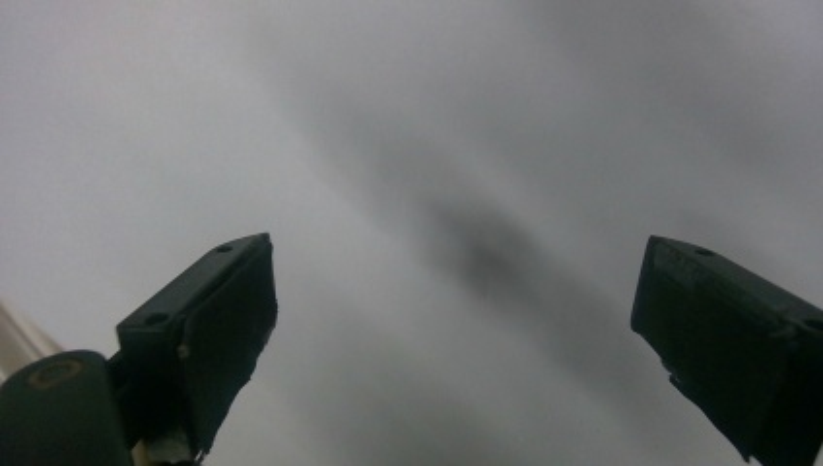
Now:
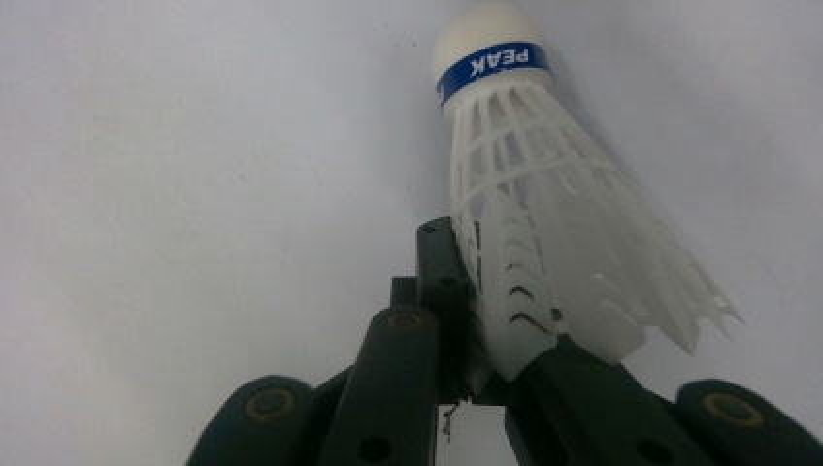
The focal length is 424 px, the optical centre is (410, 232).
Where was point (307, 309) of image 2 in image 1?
out of view
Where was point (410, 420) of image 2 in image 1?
on the gripper
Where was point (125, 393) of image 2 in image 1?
[162, 21]
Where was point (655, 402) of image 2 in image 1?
on the gripper
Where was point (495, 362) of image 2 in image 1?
moved
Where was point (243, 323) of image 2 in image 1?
out of view
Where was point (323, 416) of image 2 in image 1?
on the gripper
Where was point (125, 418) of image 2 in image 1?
[165, 51]
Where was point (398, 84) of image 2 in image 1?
out of view
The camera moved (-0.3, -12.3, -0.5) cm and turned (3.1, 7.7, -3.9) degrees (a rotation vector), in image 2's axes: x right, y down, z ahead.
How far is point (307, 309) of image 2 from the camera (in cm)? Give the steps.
Same point in image 1: out of view, so can't triangulate
Depth ≈ 13.2 cm
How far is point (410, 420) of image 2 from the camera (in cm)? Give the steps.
Same point in image 1: it moves with the camera, so can't triangulate
Depth ≈ 5.1 cm
